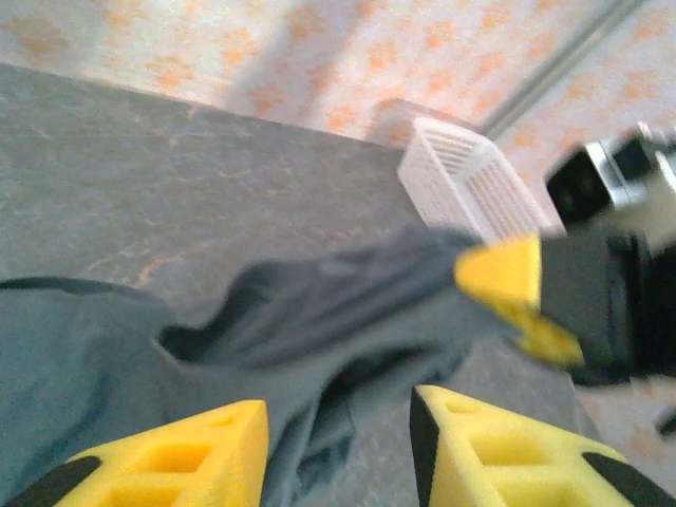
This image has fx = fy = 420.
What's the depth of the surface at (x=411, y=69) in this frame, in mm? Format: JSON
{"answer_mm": 677}
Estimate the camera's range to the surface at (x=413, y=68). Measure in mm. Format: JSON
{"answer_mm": 676}
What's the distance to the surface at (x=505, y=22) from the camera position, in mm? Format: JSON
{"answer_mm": 656}
